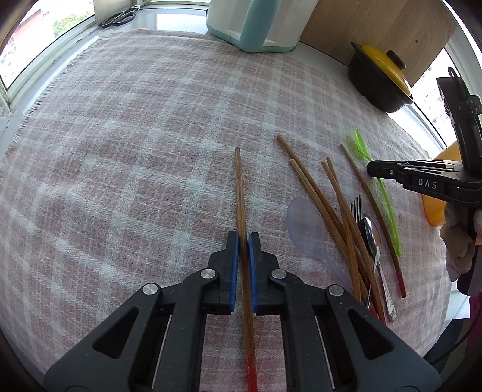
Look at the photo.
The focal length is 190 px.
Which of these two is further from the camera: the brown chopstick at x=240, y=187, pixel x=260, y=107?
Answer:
pixel x=260, y=107
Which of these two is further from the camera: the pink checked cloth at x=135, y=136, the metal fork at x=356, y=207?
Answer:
metal fork
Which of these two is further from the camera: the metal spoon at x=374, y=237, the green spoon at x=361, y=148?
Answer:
green spoon
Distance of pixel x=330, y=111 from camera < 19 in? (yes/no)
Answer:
yes
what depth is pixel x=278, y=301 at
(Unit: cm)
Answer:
6.7
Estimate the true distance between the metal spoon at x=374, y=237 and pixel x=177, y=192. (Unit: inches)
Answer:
7.3
